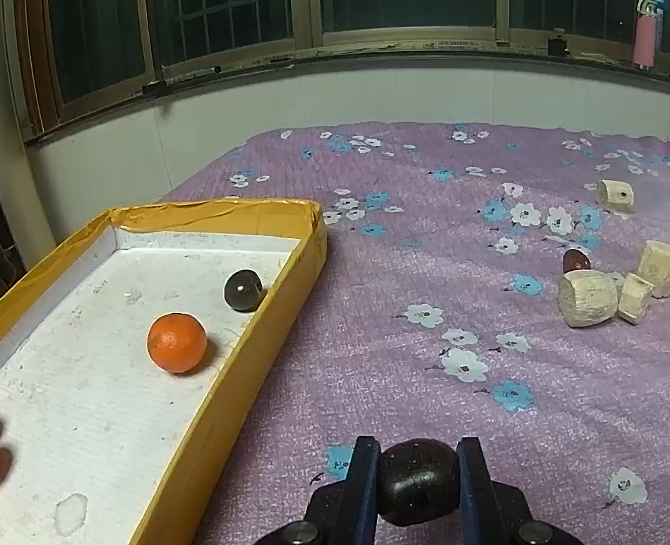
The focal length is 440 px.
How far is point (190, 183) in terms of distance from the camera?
0.546 metres

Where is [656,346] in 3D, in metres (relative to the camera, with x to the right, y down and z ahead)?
(0.178, 0.037, 0.193)

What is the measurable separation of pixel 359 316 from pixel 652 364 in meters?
0.170

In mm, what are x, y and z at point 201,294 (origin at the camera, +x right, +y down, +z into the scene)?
(-94, 13, 295)

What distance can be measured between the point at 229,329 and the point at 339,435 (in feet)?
0.351

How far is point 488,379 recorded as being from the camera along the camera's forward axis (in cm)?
19.6

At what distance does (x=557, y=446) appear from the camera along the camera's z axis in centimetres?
15.5

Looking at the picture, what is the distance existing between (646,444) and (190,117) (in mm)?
1540

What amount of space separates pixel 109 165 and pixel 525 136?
155.7 cm

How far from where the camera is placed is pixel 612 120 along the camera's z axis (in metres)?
1.063

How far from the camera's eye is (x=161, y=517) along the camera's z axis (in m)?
0.121

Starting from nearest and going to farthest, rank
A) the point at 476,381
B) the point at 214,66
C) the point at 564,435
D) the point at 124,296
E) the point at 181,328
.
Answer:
the point at 564,435, the point at 476,381, the point at 181,328, the point at 124,296, the point at 214,66

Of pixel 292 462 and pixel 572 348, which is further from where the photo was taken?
pixel 572 348

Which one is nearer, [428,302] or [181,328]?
[181,328]

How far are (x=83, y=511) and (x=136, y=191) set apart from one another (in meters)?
1.645

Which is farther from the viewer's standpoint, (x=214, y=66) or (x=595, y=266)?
(x=214, y=66)

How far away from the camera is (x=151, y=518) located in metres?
0.116

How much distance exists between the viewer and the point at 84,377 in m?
0.234

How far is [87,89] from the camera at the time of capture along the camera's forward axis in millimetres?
1547

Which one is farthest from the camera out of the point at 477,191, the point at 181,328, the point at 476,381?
the point at 477,191

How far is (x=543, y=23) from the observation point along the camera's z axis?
1148mm

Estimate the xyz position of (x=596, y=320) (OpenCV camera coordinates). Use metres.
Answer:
(0.144, 0.024, 0.209)

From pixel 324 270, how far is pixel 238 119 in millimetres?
1220
